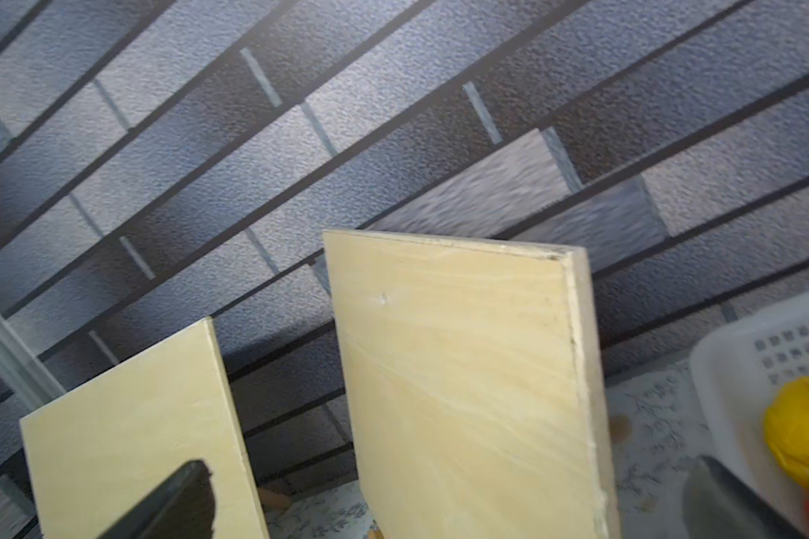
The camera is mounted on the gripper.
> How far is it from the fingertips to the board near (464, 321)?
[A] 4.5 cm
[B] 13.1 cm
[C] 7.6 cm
B
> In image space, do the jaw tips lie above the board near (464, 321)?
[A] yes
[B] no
B
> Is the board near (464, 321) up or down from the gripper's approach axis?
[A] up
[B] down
B
